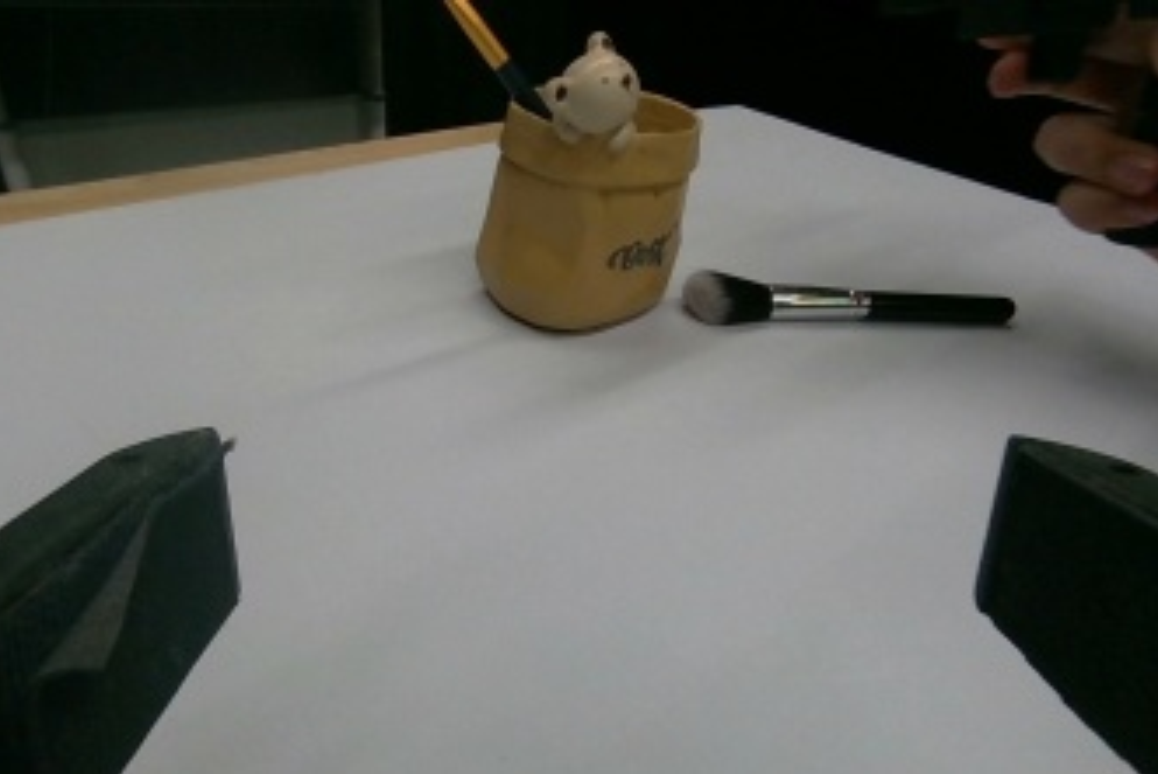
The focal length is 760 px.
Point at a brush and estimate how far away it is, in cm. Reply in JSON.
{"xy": [725, 299], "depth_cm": 31.5}
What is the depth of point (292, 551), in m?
0.198
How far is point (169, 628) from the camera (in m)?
0.075
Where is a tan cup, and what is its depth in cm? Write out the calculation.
Location: (582, 225)
Opposite edges: (495, 190), (680, 227)
Size in the image = √((680 - 495)² + (227 - 190)²) = 189 px
Physical size ≈ 7.4 cm
Depth = focal length · physical size / size in the image = 760 · 7.4 / 189 = 29.8 cm
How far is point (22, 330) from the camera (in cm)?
27.1
